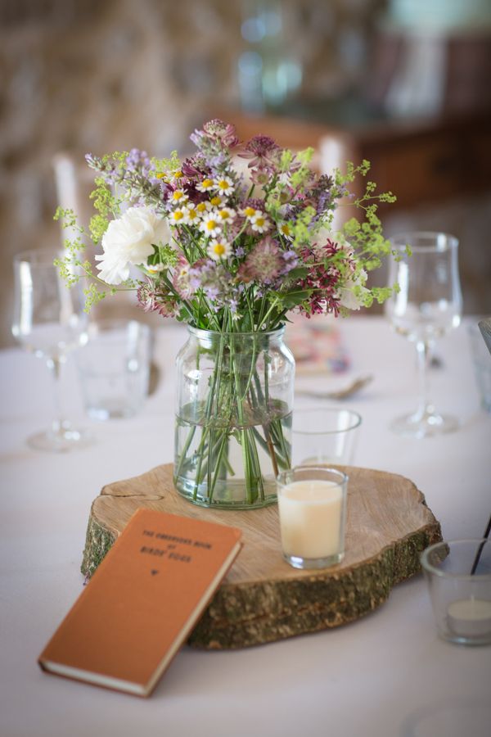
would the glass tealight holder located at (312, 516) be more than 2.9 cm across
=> Yes.
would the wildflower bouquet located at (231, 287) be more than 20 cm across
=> Yes.
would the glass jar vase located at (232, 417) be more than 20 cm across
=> No.
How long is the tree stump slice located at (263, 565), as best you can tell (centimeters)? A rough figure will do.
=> close to 26 cm
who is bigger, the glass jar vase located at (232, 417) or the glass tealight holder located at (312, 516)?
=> The glass jar vase wins.
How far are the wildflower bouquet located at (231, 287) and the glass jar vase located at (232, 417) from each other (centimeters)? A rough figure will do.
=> Looks like 12 cm.
